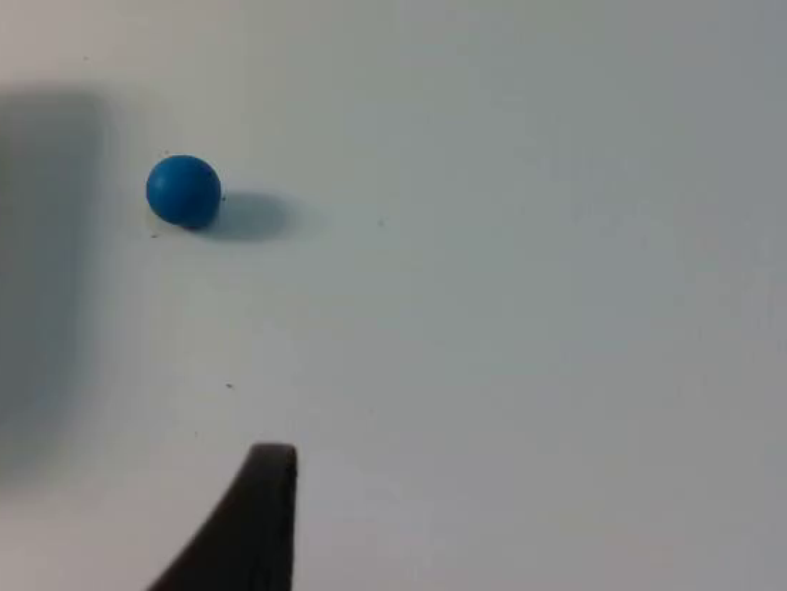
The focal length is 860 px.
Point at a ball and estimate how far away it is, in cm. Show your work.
Location: (185, 190)
Edges: (149, 179), (219, 202)
Span in pixels = sqrt((219 - 149)^2 + (202 - 179)^2) = 74 px
Actual span: about 4.1 cm
Depth = focal length * actual span / span in pixels = 860 * 4.1 / 74 = 47.6 cm
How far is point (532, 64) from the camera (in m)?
0.613
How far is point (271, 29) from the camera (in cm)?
65.1
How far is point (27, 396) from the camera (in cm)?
43.9
